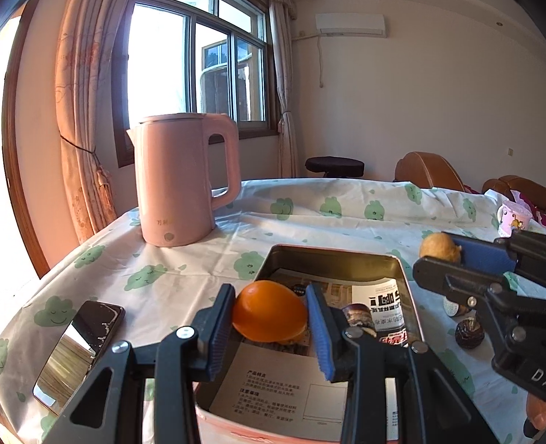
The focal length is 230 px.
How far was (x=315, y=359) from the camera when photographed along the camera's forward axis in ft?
0.538

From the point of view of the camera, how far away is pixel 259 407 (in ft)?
0.405

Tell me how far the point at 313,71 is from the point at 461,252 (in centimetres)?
276.2

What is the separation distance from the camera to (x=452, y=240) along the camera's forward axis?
0.095 m

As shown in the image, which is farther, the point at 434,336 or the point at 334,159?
the point at 334,159

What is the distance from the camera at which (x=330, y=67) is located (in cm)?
208.3

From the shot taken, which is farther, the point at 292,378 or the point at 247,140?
the point at 247,140

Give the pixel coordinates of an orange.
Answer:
[269, 316]

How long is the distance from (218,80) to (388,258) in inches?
72.89

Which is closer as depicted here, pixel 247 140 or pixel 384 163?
pixel 247 140

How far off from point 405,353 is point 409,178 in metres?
1.888

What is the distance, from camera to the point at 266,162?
2.204m

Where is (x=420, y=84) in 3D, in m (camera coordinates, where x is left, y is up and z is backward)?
(-1.617, 1.542, -1.730)

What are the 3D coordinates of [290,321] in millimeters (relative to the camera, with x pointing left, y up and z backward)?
(-9, -48, -101)

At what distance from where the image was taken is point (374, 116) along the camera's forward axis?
2.127 meters

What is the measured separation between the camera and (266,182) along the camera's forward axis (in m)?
0.480

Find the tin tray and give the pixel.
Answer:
(335,255)

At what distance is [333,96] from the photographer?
222.4 centimetres

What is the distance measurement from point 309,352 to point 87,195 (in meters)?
0.887
